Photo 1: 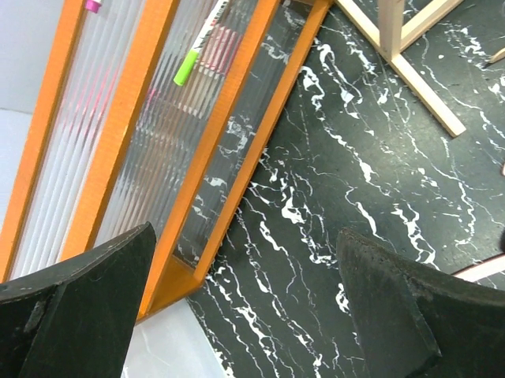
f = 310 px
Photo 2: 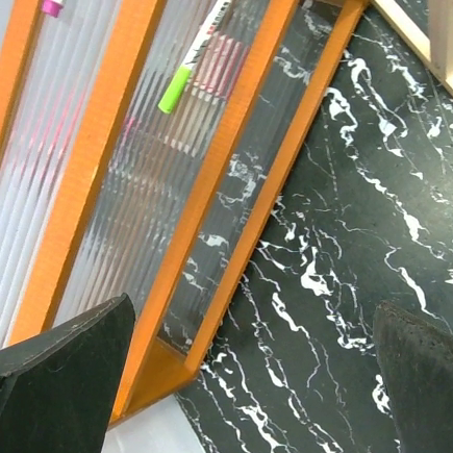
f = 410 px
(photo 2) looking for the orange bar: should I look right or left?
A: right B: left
B: left

